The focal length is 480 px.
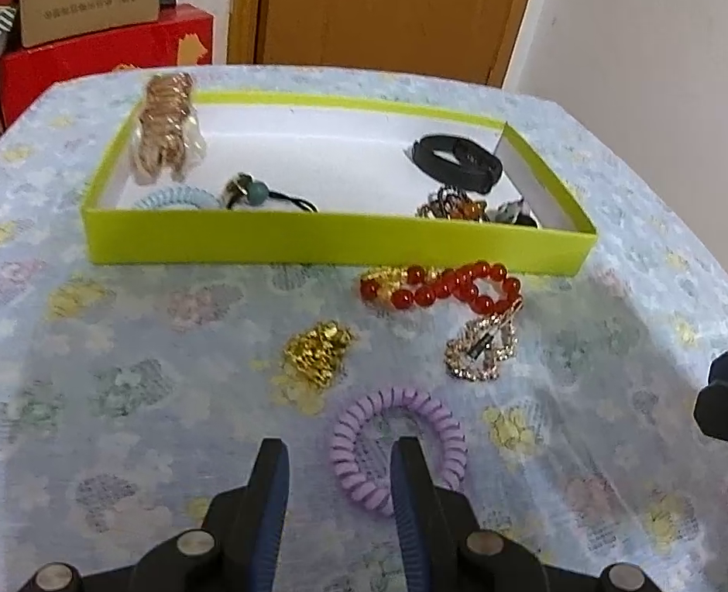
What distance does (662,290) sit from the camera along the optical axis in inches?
11.55

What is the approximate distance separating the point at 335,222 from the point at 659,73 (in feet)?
4.247

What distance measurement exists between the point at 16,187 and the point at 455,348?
0.961 ft

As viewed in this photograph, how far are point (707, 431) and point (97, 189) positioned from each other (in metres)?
0.285

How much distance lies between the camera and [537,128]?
0.465 m

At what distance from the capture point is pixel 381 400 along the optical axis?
0.183 metres

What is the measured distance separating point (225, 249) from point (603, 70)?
1402mm

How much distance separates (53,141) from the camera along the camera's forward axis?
11.81 inches

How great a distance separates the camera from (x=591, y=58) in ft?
3.939

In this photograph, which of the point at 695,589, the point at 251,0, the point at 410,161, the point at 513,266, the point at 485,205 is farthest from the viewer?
the point at 251,0

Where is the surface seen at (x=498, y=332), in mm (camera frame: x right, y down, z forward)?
(66, 17, 226)

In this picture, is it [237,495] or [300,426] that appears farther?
[300,426]

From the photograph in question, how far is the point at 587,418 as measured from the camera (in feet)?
0.658

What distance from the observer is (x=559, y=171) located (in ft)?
1.294

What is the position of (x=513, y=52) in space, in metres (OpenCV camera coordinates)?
(0.501, -0.809, 1.378)

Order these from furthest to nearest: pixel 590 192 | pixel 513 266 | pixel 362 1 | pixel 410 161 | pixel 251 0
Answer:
1. pixel 362 1
2. pixel 251 0
3. pixel 590 192
4. pixel 410 161
5. pixel 513 266

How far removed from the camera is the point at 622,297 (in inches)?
10.79

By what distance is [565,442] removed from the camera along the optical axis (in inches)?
7.42

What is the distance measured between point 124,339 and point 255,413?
0.223 ft

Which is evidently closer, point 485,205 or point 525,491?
point 525,491

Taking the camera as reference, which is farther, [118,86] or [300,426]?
[118,86]

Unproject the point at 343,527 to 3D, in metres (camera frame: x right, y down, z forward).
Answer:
(-0.006, 0.078, 0.148)

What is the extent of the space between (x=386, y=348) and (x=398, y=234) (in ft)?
0.192
